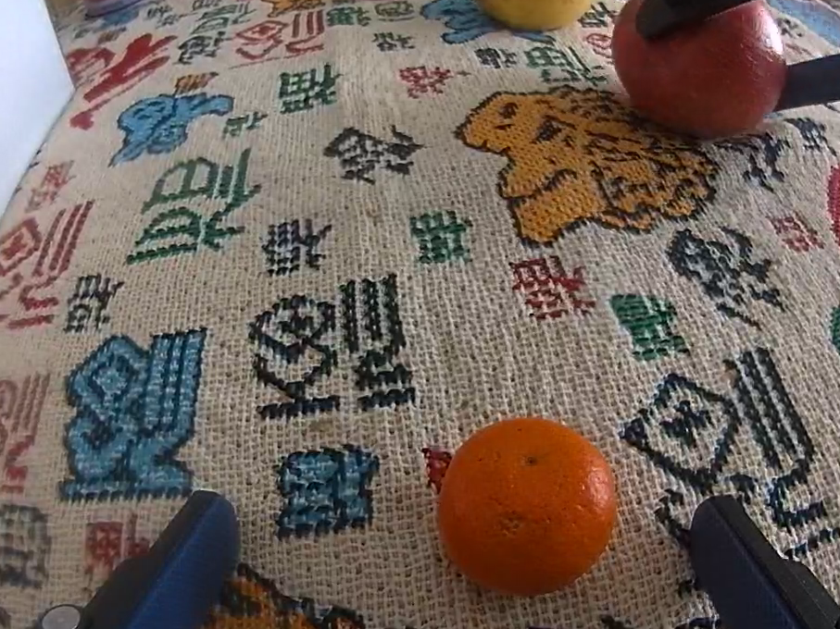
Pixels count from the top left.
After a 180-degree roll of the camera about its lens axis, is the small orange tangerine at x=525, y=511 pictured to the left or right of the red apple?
right
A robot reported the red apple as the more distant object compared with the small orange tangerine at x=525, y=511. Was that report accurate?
yes
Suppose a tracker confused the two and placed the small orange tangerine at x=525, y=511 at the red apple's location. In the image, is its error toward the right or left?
right
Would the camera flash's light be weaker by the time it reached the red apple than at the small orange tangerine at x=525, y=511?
yes
